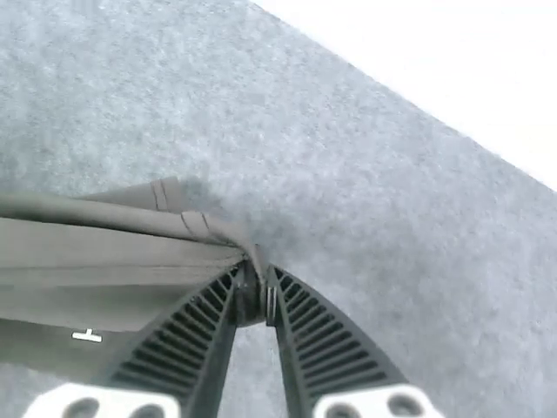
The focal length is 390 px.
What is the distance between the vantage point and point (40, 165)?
0.295 metres

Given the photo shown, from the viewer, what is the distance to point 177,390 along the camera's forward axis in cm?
6.6

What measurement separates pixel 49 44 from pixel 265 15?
0.618ft

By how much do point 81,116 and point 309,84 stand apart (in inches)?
7.69

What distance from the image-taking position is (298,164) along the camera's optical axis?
0.341 metres

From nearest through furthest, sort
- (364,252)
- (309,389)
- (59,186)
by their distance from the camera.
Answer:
(309,389) < (59,186) < (364,252)

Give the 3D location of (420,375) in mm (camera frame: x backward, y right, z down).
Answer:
(-320, 109, 135)

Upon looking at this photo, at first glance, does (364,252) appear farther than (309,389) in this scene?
Yes

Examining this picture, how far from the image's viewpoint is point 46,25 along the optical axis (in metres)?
0.323

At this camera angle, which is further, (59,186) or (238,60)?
(238,60)

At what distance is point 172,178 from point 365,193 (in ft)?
0.542

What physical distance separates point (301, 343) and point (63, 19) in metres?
0.363

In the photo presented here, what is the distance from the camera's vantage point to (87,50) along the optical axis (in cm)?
32.5

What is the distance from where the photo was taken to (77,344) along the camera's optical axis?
7.84 inches

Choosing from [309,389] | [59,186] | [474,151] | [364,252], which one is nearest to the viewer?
[309,389]

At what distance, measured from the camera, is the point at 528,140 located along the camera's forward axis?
14.81 inches

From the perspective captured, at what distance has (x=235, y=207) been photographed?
319 mm

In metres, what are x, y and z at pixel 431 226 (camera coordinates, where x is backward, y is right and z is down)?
(-0.355, 0.130, 0.016)

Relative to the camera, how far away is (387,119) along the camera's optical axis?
1.226 feet

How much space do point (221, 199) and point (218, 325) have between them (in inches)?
9.41

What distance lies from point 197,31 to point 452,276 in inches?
12.36

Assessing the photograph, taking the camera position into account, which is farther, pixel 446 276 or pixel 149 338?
pixel 446 276

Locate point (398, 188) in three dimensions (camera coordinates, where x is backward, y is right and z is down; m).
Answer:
(-0.357, 0.101, -0.019)
